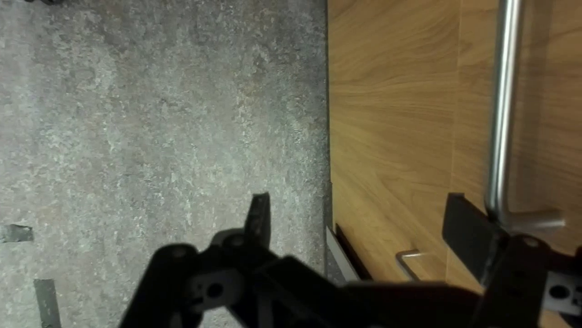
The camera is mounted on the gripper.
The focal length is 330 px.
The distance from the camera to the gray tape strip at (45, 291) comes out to 36.1 inches.
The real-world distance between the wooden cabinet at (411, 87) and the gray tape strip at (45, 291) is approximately 42.0 inches.
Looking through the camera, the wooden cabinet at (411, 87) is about 14.8 inches away.
